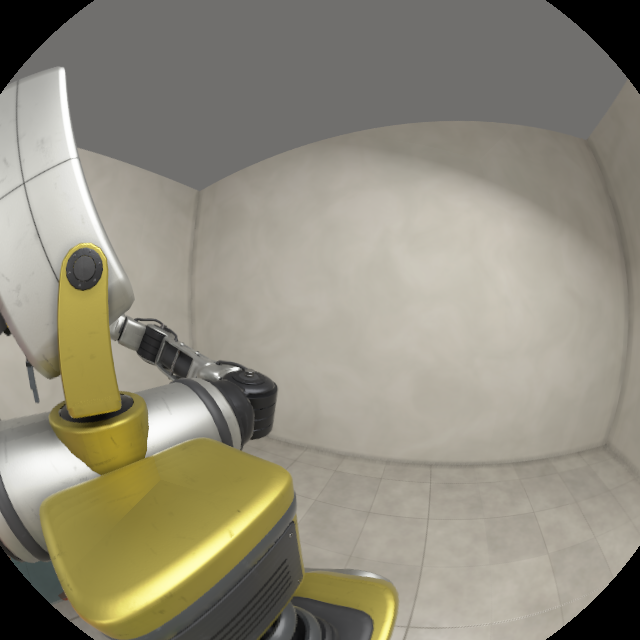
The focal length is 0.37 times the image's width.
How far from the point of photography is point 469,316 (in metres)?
1.144

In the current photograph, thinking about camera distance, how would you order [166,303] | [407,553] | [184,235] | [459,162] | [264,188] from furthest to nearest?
[184,235] → [166,303] → [264,188] → [459,162] → [407,553]

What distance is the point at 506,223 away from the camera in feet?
3.302

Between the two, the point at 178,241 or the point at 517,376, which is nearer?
the point at 517,376

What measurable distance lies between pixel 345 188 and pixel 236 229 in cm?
96.5

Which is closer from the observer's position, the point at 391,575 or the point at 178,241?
the point at 391,575

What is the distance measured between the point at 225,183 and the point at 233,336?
145.2 cm

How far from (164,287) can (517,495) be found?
2.972 metres

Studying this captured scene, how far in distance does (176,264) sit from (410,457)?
2.480 m

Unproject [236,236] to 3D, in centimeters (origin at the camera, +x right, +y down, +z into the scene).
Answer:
(-69.6, -69.6, 180.1)

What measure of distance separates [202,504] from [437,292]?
1.366 m

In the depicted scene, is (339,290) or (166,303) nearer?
(339,290)

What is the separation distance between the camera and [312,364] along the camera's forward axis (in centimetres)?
155.2

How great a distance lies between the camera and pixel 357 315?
1417 mm

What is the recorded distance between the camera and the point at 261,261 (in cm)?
169.7

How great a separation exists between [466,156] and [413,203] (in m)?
0.544

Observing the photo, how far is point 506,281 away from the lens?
103.8cm

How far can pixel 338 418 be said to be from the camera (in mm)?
1489

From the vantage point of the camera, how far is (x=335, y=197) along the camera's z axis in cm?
144.0

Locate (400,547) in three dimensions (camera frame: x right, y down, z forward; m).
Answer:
(0.345, 0.976, 0.633)

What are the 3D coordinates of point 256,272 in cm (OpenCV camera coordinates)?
(-48.0, -35.9, 171.8)

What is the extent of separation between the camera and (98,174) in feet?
3.297

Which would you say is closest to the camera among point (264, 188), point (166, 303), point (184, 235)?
point (264, 188)
